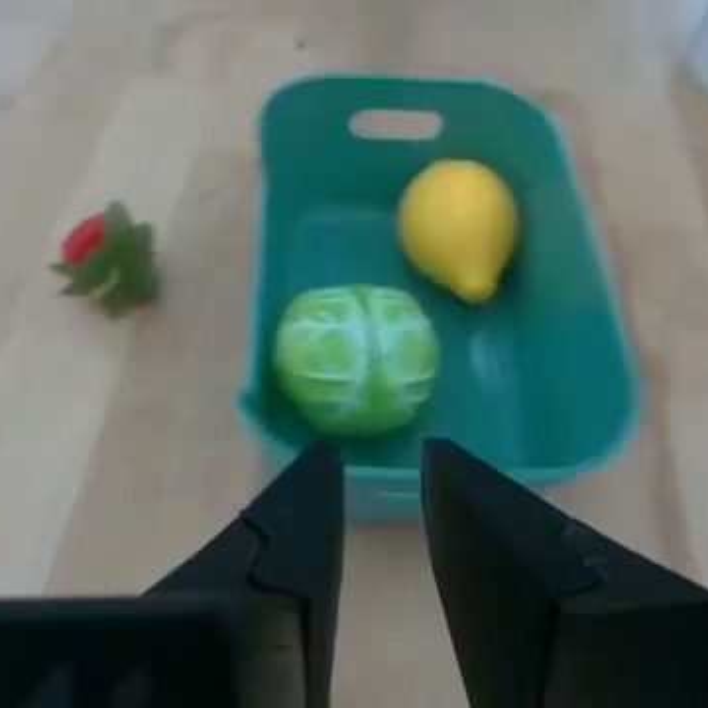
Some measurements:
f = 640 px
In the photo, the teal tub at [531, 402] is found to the right of the gripper.
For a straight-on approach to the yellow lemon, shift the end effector 0.035 m to the right and 0.030 m up.
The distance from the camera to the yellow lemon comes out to 0.226 m.
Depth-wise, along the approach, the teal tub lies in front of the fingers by 0.108 m.
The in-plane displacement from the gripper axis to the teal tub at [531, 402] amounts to 0.060 m to the right and 0.034 m down.
